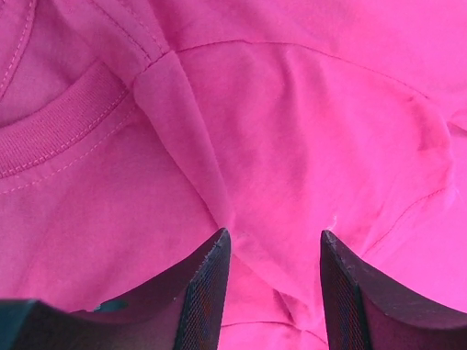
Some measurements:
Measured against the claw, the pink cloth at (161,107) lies left.
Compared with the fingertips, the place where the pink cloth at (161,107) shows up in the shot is higher.
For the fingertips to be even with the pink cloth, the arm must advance 5 cm.
